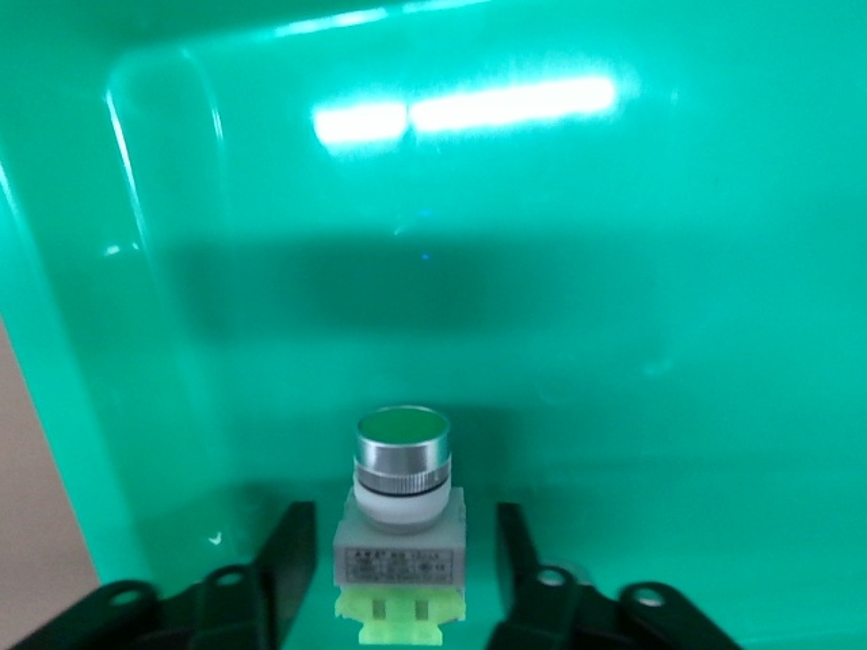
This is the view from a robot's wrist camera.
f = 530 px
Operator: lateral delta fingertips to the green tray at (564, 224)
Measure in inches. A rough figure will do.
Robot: right: 2 inches
